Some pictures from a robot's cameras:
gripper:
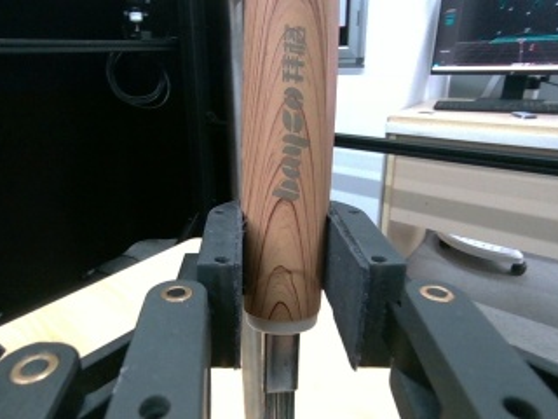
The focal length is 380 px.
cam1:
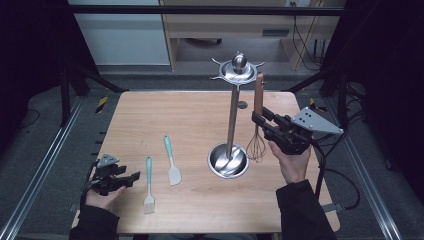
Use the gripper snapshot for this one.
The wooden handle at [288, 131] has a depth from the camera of 0.09 m.
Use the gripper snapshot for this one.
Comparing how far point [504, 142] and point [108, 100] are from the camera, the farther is point [108, 100].
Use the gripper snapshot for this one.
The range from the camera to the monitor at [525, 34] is 1.43 m.
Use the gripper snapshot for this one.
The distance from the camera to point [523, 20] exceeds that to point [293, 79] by 1.33 m.
